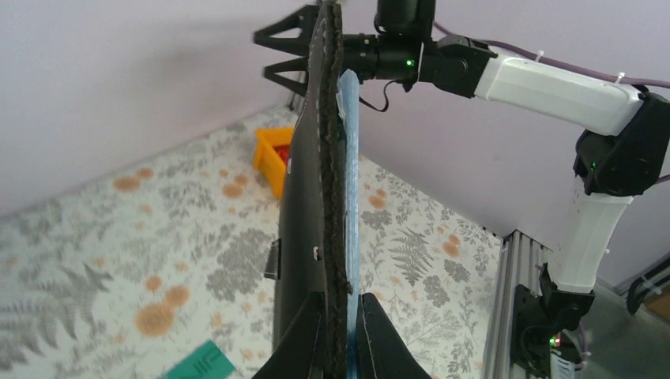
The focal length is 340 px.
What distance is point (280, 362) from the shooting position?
0.06 m

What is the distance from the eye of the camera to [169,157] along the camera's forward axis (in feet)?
2.22

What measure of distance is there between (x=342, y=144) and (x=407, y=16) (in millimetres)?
386

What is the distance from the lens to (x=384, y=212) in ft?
2.56

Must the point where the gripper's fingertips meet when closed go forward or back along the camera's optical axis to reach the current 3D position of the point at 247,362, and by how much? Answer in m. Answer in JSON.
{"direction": "forward", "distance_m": 0.352}

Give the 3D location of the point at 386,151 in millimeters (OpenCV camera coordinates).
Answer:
(144, -107, 978)

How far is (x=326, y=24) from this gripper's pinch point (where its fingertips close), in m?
0.07

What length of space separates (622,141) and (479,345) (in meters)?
0.39

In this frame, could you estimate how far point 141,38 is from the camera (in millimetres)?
507

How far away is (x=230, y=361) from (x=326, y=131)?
0.46 m

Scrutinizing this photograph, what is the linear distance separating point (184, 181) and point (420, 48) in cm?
47.9

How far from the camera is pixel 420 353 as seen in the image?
1.784 ft

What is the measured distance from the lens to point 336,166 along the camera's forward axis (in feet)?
0.23

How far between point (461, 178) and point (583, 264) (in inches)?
16.56

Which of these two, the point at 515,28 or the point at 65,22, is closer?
the point at 65,22

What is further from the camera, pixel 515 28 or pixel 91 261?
pixel 515 28

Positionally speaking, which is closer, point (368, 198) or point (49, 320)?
point (49, 320)

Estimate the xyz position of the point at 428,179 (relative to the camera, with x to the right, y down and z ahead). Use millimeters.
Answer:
(258, -25, 958)

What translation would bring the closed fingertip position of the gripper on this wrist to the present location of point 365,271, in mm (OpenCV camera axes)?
(52, 118, 535)

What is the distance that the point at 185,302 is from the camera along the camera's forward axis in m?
0.48

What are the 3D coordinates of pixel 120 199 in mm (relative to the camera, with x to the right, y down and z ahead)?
(-361, 18, 567)

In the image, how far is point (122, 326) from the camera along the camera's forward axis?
1.402 feet

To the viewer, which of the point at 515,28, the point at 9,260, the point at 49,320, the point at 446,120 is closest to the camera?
the point at 49,320

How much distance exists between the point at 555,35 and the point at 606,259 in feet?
1.82

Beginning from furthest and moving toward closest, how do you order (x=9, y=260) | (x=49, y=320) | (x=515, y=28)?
(x=515, y=28)
(x=9, y=260)
(x=49, y=320)

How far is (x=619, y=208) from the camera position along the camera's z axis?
1.494 ft

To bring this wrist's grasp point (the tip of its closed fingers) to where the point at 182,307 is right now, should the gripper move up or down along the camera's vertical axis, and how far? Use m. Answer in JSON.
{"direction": "down", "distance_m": 0.130}
